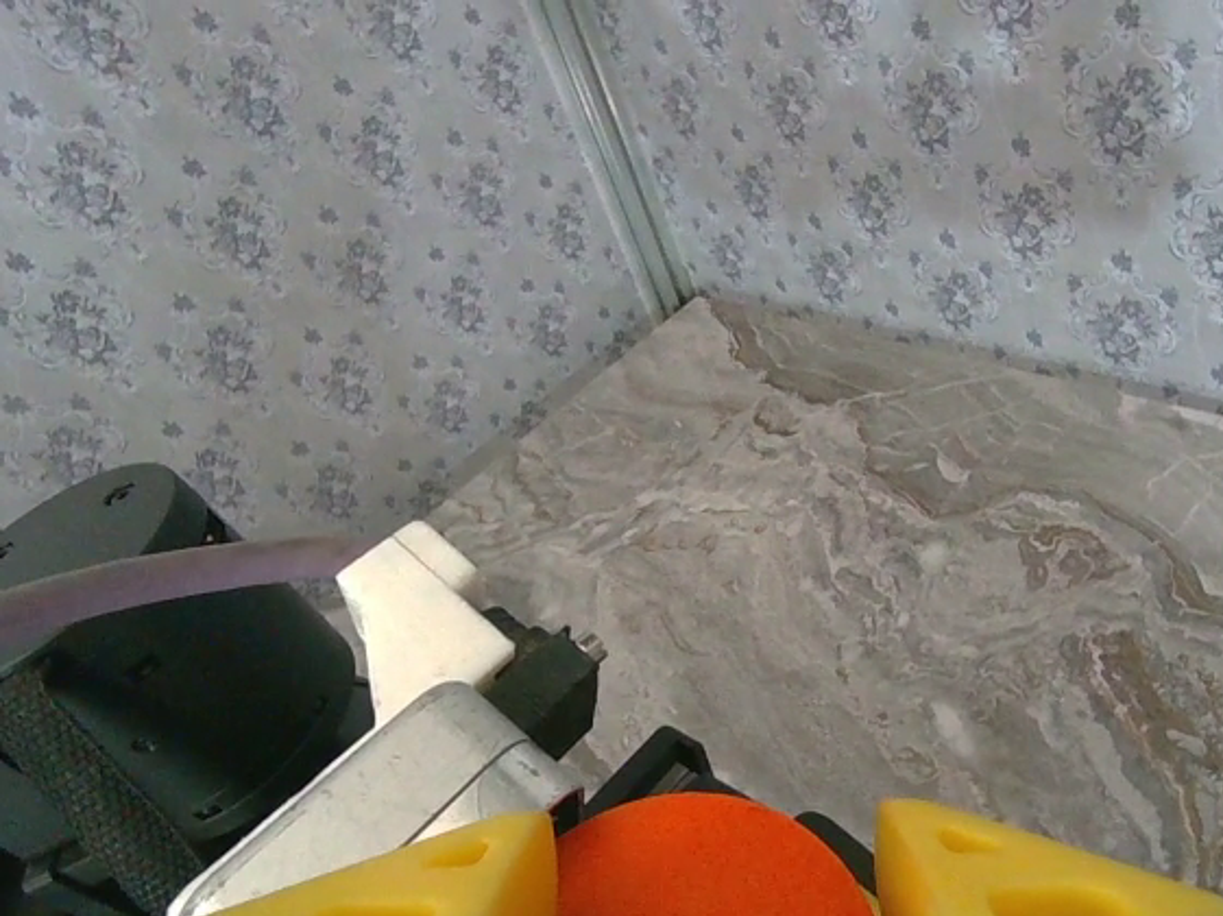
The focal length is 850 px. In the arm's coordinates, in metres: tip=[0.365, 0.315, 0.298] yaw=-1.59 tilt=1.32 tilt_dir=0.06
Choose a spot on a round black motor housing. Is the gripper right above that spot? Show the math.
Round black motor housing: at (221, 696)
Where the gripper would land: (710, 846)
Gap right in the picture ≈ -0.103 m
Gap up in the picture ≈ 0.055 m
Picture right, in the arm's axes = (cos(yaw), sin(yaw)) = (cos(-1.59), sin(-1.59)) = (-0.019, -1.000)
Picture up, in the arm's axes = (-sin(yaw), cos(yaw)) = (1.000, -0.019)
Move = gap right · picture right + gap up · picture up = -0.103 · (-0.019, -1.000) + 0.055 · (1.000, -0.019) = (0.057, 0.102) m
Target = tip + move = (0.365, 0.315) + (0.057, 0.102) = (0.422, 0.417) m
Length of the move = √(0.057² + 0.102²) = 0.117 m
Lined up (within 0.02 m)? 0.117 ≥ 0.02, so no
